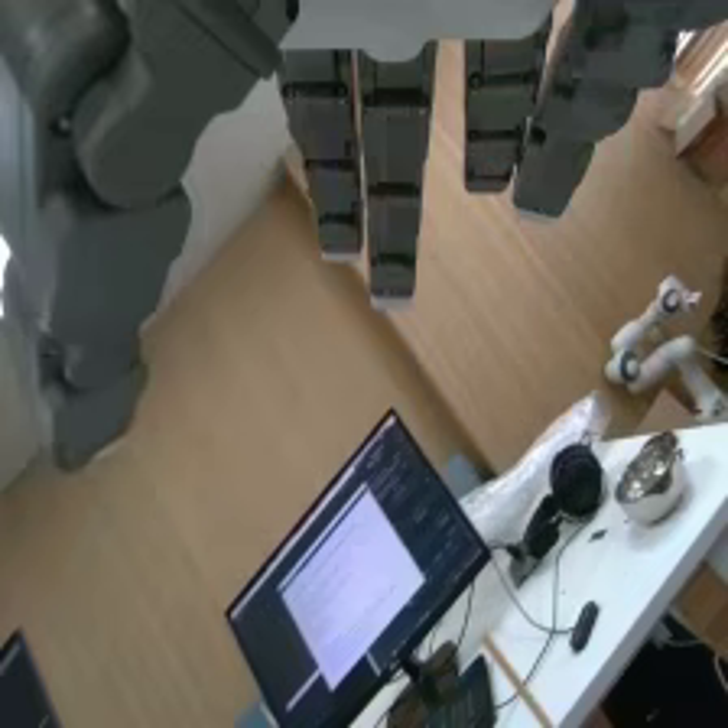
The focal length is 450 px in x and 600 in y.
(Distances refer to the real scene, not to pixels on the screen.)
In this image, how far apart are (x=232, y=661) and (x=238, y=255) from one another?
72.19 inches

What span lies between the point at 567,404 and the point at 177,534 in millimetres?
2331

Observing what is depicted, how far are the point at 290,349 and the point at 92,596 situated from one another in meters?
1.566

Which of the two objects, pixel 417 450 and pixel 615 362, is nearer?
pixel 417 450

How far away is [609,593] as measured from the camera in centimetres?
62.6

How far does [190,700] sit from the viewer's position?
244.0 centimetres

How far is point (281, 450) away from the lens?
2.668 m

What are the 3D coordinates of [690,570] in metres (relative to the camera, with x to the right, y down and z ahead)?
(0.413, 0.201, 0.566)

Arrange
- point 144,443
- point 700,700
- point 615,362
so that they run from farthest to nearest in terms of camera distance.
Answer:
point 144,443 > point 615,362 > point 700,700

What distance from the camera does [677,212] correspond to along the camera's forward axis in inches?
109.15

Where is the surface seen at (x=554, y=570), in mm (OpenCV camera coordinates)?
(336, 284, 802)

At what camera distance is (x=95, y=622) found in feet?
8.287

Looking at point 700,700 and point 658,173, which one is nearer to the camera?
point 700,700

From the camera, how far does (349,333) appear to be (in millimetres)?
2803

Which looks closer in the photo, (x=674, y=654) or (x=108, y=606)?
(x=674, y=654)

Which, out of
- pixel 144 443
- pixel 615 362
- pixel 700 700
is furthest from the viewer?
pixel 144 443

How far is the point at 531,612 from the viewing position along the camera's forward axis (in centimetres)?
77.5

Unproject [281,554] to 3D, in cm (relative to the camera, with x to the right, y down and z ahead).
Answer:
(-20.0, 33.1, 101.8)

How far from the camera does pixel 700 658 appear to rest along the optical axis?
80.4 cm

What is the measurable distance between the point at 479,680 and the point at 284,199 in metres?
2.621

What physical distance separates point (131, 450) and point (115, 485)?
18.0 centimetres

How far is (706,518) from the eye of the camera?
585mm

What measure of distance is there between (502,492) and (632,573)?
1.369ft
